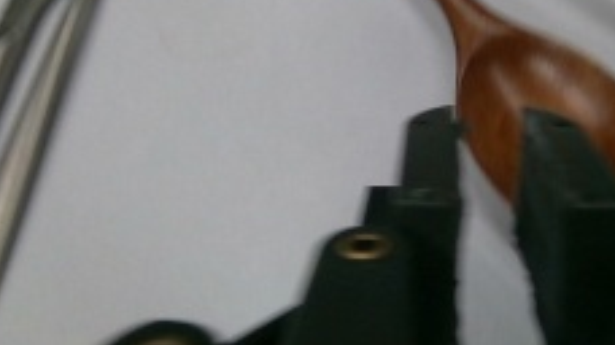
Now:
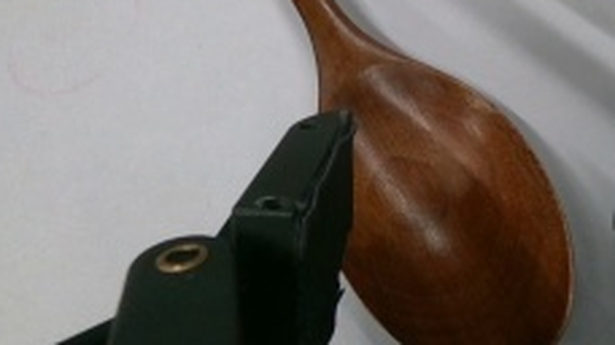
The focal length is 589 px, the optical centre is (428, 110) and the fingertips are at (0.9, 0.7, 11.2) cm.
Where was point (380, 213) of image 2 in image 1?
[513, 146]
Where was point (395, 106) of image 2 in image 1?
[522, 68]
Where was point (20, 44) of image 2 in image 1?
[169, 20]
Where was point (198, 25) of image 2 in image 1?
[332, 7]
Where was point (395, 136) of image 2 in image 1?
[524, 88]
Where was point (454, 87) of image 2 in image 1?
[564, 51]
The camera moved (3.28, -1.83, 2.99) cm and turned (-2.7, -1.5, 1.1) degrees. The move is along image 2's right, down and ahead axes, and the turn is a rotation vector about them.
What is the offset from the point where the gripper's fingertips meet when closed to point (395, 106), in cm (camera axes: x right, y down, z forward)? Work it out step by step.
Match in image 1: (522, 68)
Lens distortion: small
Corrected for the turn = (522, 68) rotated by (2.7, 1.5, -1.1) degrees = (537, 38)
Shift in x = 537 - 395 = 142 px
Pixels from centre = 537 - 428 = 109 px
Depth = (focal length * move right - pixels from centre * move ahead) / shift = (589 * 3.28 - 109 * 2.99) / 142 = (1931.92 - 325.91) / 142 = 1606.01 / 142 = 11.3 cm
Right of the camera = (x - centre x) * depth / focal length = (395 - 428) * 11.3 / 589 = -0.6 cm
Down from the camera = (y - centre y) * depth / focal length = (106 - 110) * 11.3 / 589 = -0.1 cm
Offset = (right, down, depth) - fingertips = (-0.6, -0.1, 11.3) - (0.9, 0.7, 11.2) = (-1.5, -0.8, 0.1) cm
Between the fingers? yes
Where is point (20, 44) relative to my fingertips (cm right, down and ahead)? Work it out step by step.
Match in image 1: (169, 20)
Lens distortion: small
Corrected for the turn = (169, 20) rotated by (2.7, 1.5, -1.1) degrees = (183, -3)
Shift in x = 183 - 20 = 163 px
Pixels from centre = 183 - 428 = -245 px
Depth = (focal length * move right - pixels from centre * move ahead) / shift = (589 * 3.28 - (-245) * 2.99) / 163 = (1931.92 - (-732.55)) / 163 = 2664.47 / 163 = 16.3 cm
Right of the camera = (x - centre x) * depth / focal length = (20 - 428) * 16.3 / 589 = -11.3 cm
Down from the camera = (y - centre y) * depth / focal length = (44 - 110) * 16.3 / 589 = -1.8 cm
Offset = (right, down, depth) - fingertips = (-11.3, -1.8, 16.3) - (0.9, 0.7, 11.2) = (-12.2, -2.5, 5.1) cm
Between the fingers? no
